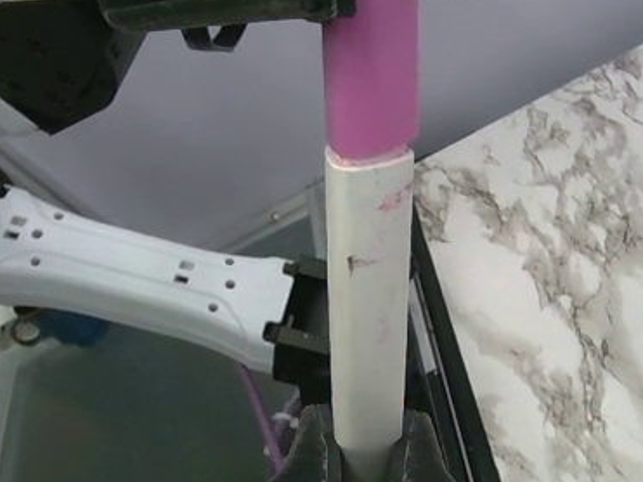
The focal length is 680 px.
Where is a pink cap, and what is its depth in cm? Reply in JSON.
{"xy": [370, 75], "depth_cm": 8.3}
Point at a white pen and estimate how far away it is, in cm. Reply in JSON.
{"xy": [366, 299], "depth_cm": 10.4}
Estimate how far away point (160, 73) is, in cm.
60.4
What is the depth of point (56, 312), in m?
0.70
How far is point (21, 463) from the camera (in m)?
0.72
